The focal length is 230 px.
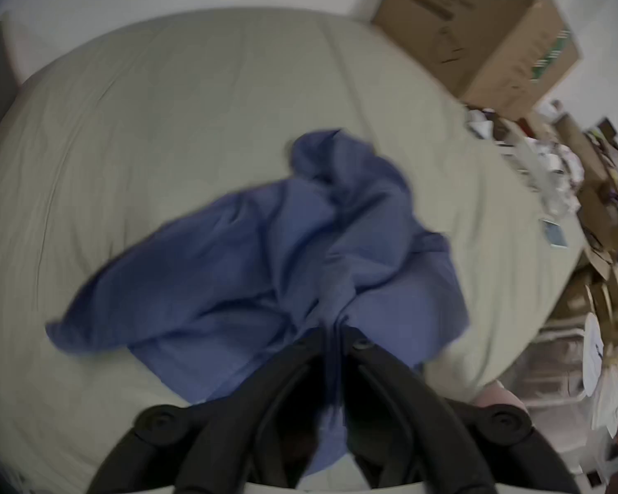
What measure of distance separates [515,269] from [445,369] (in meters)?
0.24

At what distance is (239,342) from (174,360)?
62 millimetres

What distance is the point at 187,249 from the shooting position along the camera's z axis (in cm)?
19.3

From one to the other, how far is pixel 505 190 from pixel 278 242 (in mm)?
492

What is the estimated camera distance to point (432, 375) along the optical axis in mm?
220

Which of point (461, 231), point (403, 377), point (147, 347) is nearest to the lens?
point (403, 377)

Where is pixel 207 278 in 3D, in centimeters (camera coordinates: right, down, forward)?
(-8.6, 2.7, 18.7)

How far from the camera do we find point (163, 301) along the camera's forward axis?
170mm

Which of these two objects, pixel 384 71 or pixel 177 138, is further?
pixel 384 71

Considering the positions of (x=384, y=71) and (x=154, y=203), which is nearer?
(x=154, y=203)

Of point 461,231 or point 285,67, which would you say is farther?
point 285,67

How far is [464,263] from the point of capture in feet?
0.91

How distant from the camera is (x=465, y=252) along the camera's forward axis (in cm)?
28.5

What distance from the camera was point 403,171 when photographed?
1.010ft

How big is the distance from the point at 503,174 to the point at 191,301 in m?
0.62

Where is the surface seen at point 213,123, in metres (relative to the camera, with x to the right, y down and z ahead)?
(-0.132, -0.163, 0.271)

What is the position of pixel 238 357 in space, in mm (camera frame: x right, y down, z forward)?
(-58, 89, 172)

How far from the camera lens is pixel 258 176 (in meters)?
0.26

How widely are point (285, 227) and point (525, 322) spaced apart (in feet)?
1.39

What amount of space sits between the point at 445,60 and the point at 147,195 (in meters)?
0.81

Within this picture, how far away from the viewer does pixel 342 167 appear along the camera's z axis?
232 millimetres

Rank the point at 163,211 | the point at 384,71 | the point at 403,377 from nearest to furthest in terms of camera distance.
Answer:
the point at 403,377, the point at 163,211, the point at 384,71

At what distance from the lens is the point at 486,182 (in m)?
0.36
